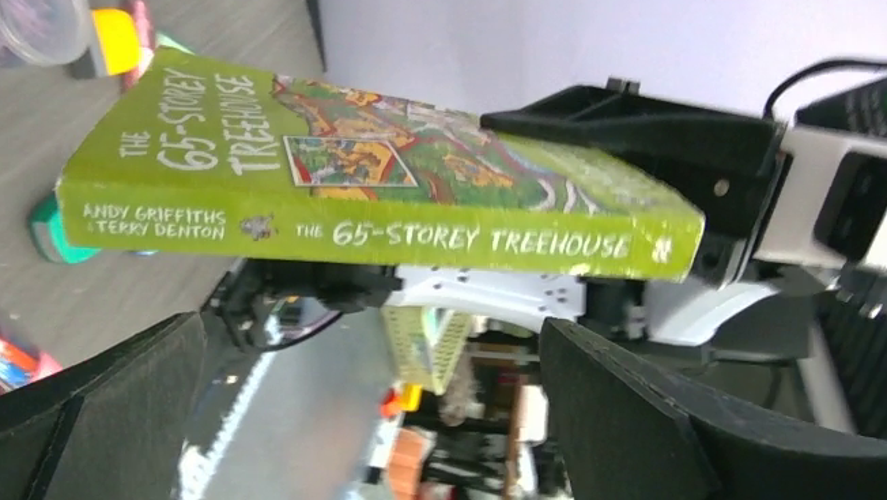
If the camera image is displayed rotated a half-turn, which side, right or left, would the thick paperback book be on relative to the green eraser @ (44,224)?
=> left
If a crop mistakenly cut the green eraser out of the photo, which half was kept, left or right?
=> right
With one ping from a sonar on the camera, would it pick up the echo off the thick paperback book before the one off the green eraser?
=> yes
Is the thick paperback book lost if only the right half of the frame is kept?
=> yes
